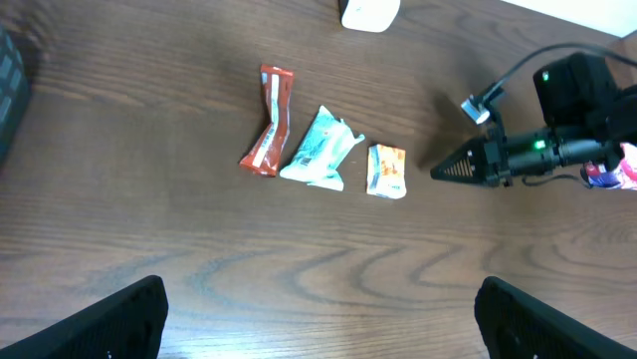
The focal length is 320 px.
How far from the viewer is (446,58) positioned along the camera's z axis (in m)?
0.611

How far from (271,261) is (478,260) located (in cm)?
34.1

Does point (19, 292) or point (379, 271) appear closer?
point (19, 292)

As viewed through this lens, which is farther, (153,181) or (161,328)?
(153,181)

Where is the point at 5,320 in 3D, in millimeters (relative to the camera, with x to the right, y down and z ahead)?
(-320, 142, 326)

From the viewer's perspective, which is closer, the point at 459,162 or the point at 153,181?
the point at 153,181

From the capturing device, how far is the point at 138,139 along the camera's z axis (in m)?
0.404

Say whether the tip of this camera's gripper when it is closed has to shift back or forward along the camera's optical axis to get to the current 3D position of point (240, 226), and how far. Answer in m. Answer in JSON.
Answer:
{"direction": "forward", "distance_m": 0.325}

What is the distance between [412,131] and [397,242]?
19.0 cm

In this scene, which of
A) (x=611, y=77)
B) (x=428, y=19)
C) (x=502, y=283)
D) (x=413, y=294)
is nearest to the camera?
(x=502, y=283)

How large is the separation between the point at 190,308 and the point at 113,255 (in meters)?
0.106

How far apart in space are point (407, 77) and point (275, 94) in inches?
10.02

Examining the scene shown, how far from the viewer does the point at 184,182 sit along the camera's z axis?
410mm

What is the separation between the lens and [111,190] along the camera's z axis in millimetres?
382

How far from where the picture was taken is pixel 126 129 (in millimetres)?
403

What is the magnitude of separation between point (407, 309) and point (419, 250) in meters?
0.088

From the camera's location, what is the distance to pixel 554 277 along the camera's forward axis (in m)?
0.575

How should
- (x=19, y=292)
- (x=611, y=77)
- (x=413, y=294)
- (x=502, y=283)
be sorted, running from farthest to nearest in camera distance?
(x=413, y=294) → (x=611, y=77) → (x=19, y=292) → (x=502, y=283)

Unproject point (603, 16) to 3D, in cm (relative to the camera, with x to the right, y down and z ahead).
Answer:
(67.4, -38.9, 76.6)

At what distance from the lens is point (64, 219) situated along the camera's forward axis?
360mm

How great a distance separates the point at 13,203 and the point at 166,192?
0.153 m

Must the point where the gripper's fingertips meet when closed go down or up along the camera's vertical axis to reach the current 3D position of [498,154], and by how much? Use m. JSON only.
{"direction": "up", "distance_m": 0.066}

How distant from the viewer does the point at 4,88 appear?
12.42 inches

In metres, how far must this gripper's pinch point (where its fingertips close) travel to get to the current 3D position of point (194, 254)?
0.342

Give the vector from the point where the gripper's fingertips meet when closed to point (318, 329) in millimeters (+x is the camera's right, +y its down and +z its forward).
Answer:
(-2, 163, 328)

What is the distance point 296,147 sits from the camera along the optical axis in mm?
471

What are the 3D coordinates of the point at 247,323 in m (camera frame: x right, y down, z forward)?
(-0.092, 0.177, 0.397)
